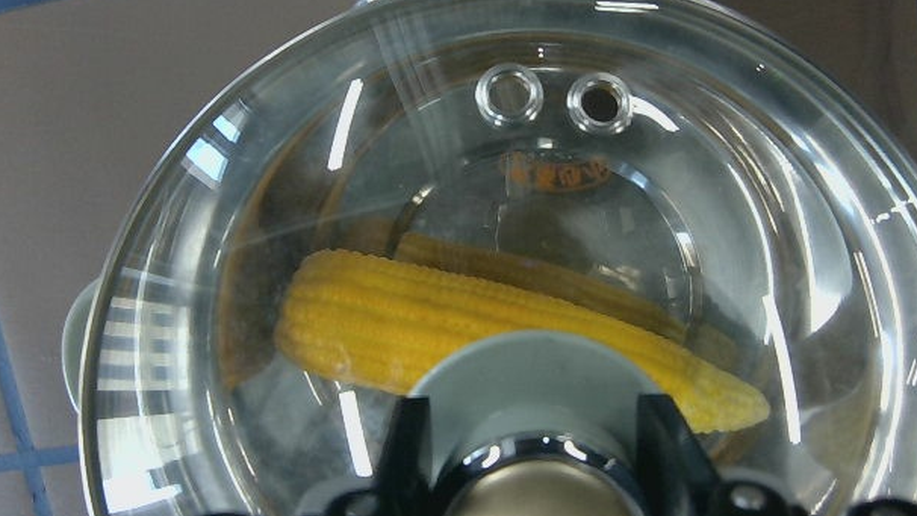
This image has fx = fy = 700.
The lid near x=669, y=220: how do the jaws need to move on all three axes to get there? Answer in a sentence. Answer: To bring the fingertips to the lid near x=669, y=220, the gripper must move 2.3 inches right, 1.3 inches up and 4.3 inches forward.
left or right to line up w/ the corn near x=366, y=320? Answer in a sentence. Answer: To line up with the corn near x=366, y=320, the gripper must shift left.
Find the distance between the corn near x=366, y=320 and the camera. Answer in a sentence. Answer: Looking through the camera, the corn near x=366, y=320 is about 9.7 inches away.
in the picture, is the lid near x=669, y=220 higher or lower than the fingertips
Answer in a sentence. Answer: In the picture, the lid near x=669, y=220 appears higher than the fingertips.
